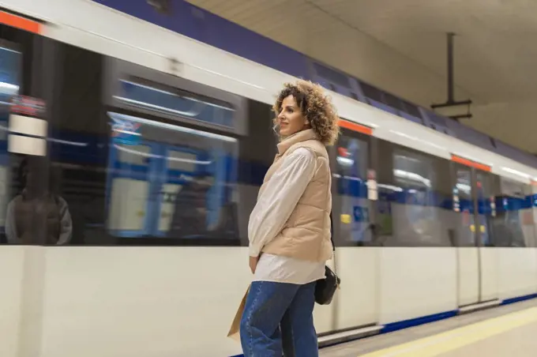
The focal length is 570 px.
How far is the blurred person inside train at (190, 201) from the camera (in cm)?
341.0
